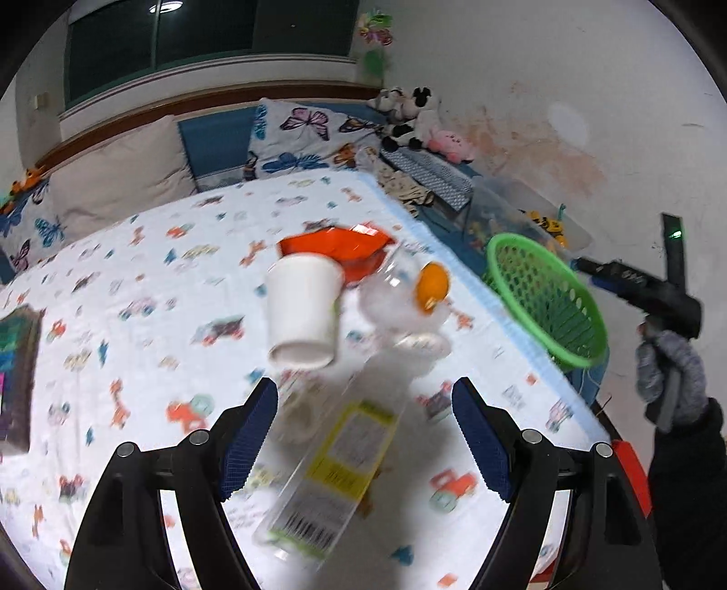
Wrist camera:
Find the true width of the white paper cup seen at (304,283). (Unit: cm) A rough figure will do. 6 centimetres
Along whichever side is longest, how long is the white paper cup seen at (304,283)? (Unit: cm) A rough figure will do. 10 centimetres
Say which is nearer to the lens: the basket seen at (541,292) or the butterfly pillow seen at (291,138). the basket
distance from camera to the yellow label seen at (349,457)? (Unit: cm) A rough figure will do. 15 centimetres
